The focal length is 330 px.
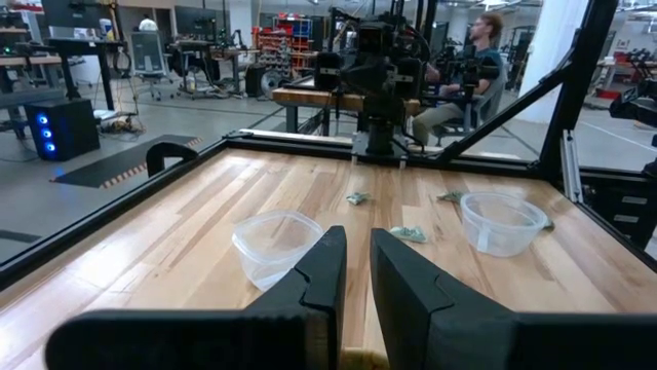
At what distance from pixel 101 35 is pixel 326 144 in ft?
12.647

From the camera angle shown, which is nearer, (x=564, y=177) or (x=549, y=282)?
(x=549, y=282)

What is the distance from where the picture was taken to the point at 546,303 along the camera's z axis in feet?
1.183

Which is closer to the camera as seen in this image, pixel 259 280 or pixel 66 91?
pixel 259 280

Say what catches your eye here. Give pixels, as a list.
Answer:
- seated person [482, 51]

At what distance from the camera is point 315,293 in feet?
0.210

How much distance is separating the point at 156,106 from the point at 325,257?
5380 millimetres

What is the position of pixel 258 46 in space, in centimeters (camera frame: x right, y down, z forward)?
(-103.1, -199.8, 468.6)

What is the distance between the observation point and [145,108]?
15.127 ft

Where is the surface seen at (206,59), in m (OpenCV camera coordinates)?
(-1.832, -1.901, 4.877)

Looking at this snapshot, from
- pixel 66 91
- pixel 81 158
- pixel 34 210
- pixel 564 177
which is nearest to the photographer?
pixel 564 177

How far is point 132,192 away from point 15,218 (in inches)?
91.46

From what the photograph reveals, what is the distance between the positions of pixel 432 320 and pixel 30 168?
12.525 ft

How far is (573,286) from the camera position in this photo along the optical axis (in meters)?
0.389

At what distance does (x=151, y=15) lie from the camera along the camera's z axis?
14.910 ft

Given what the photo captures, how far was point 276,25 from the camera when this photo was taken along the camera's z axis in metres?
4.508

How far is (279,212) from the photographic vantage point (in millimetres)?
514

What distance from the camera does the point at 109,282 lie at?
0.359m
